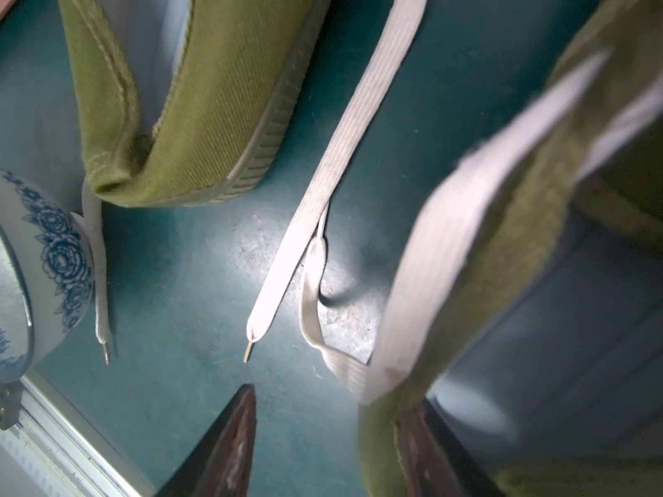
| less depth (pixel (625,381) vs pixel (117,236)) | pixel (625,381) |
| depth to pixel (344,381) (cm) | 15.0 |
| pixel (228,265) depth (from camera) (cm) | 16.1 |
